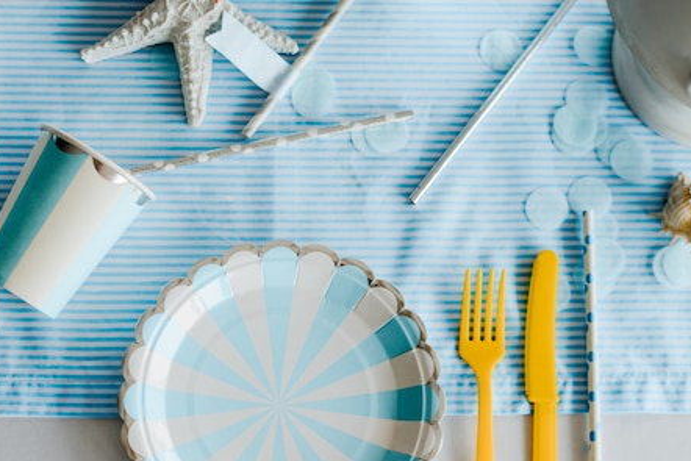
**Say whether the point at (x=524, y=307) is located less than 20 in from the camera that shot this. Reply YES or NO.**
NO

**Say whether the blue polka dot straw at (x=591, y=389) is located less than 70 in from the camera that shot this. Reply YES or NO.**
YES

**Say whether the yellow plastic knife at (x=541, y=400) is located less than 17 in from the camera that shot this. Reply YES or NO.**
NO

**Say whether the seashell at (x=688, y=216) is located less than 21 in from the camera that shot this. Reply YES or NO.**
NO

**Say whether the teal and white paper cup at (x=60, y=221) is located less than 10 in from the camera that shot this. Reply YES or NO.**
NO

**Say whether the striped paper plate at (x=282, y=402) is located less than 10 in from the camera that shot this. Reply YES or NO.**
NO

